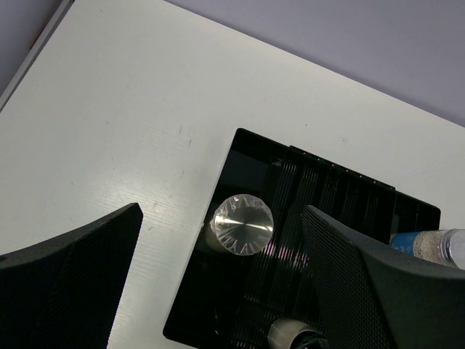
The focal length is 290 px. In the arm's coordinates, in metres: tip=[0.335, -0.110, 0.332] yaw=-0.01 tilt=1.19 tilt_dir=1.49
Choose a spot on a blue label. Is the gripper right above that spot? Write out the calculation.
Blue label: at (405, 242)
Going straight down, the gripper lands at: (190, 247)
Offset right in the picture ≈ 0.325 m
Offset up in the picture ≈ 0.009 m
Picture right, in the arm's axes = (cos(yaw), sin(yaw)) = (cos(-0.01), sin(-0.01)) = (1.000, -0.010)
Picture up, in the arm's axes = (-sin(yaw), cos(yaw)) = (0.010, 1.000)
Move = offset right × picture right + offset up × picture up = 0.325 × (1.000, -0.010) + 0.009 × (0.010, 1.000) = (0.325, 0.006) m
Target = tip + move = (0.335, -0.110) + (0.325, 0.006) = (0.660, -0.104) m
Length of the move = √(0.325² + 0.006²) = 0.325 m
Lined up (within 0.02 m)? 0.325 ≥ 0.02, so no
